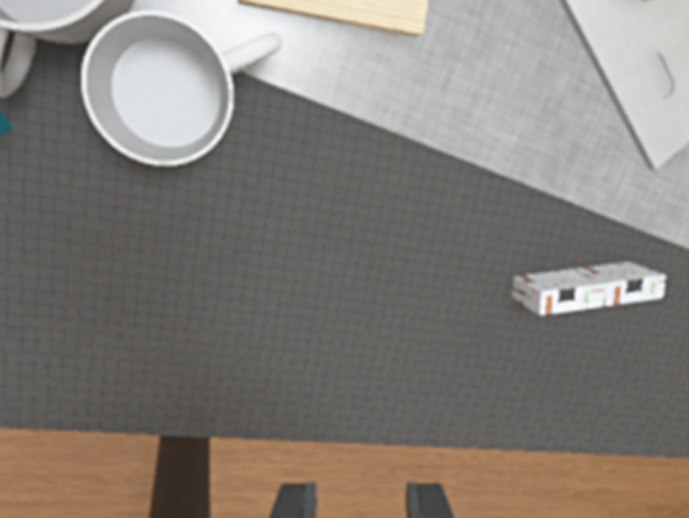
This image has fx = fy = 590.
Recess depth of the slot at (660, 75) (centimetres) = 0.3
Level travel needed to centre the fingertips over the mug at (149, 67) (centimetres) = 9.9
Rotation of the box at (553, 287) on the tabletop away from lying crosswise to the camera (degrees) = 4
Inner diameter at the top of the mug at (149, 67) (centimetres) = 6.9
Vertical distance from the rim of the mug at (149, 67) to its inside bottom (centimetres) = 6.5
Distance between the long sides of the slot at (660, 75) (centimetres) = 1.4
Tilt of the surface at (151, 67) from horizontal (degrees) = 0
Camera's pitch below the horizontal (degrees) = 71
